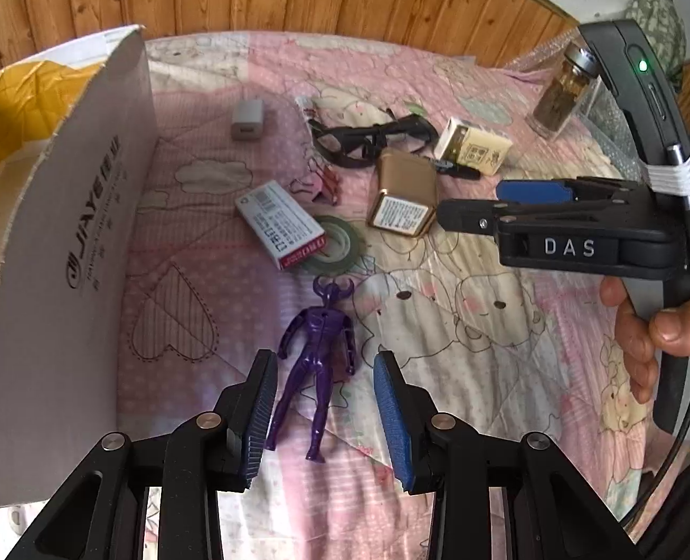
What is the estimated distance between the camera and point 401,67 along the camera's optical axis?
16.92 inches

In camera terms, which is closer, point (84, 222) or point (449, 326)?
point (84, 222)

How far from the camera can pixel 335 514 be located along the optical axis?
153 millimetres

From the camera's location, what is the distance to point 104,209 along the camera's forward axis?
14.9cm

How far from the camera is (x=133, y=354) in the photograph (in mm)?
170

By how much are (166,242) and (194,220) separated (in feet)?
0.090

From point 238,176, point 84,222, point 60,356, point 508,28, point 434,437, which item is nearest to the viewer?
point 434,437

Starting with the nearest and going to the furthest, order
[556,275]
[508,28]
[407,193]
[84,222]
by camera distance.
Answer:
[84,222] < [407,193] < [556,275] < [508,28]

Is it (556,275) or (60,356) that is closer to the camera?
(60,356)

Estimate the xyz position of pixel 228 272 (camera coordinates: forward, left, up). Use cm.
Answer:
(21.1, 7.9, 0.5)

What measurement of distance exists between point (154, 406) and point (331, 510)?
0.120 m

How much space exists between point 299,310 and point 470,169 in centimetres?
23.8

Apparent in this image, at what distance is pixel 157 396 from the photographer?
16.2cm

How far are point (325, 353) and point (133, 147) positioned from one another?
0.660 feet

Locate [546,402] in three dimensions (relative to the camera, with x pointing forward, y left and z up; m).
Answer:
(0.216, -0.166, -0.099)

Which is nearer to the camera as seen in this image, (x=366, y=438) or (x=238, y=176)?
(x=366, y=438)

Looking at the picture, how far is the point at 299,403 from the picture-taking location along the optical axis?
0.182 meters

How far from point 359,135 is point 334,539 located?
30.7 centimetres

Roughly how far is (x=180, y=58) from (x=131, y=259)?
0.340 m

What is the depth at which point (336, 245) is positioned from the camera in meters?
0.240

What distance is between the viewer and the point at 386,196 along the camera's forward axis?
0.728 feet

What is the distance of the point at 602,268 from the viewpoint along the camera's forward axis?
94mm

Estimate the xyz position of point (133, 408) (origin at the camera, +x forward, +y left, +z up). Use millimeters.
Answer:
(155, 126, -79)
